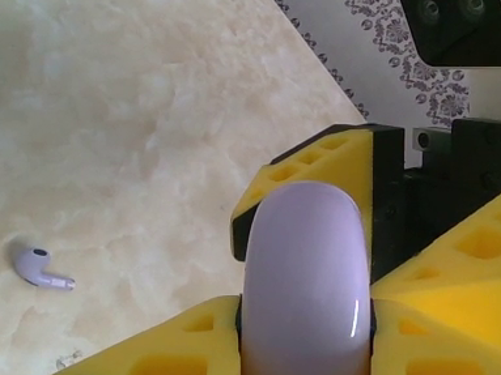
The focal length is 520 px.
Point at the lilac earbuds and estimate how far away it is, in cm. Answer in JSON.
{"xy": [32, 265], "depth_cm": 24.6}
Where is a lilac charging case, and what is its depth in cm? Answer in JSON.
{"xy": [304, 307], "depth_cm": 7.0}
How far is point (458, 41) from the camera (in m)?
0.163
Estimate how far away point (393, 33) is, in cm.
64.9
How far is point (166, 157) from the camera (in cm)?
35.8
